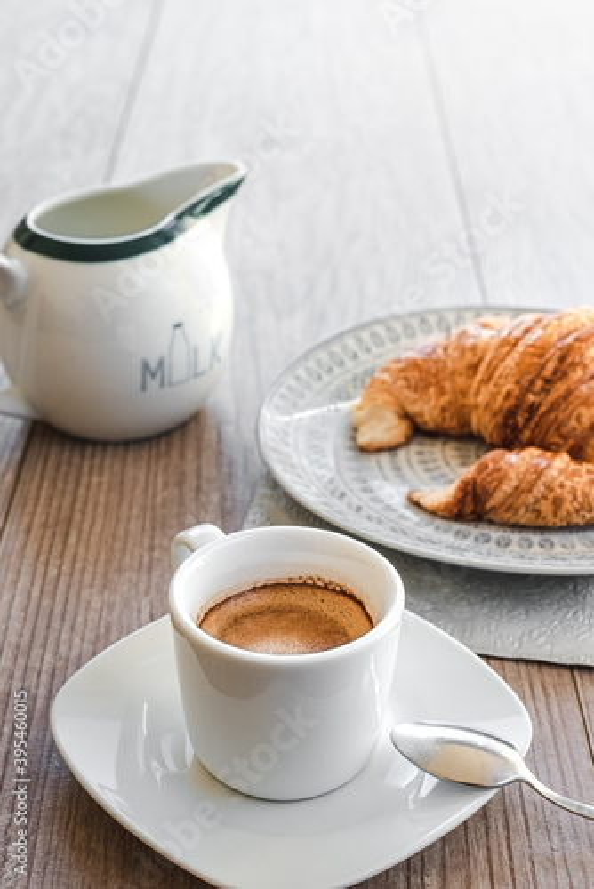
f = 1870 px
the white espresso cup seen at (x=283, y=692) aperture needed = 5.9 cm
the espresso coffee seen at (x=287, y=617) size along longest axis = 4.9 cm
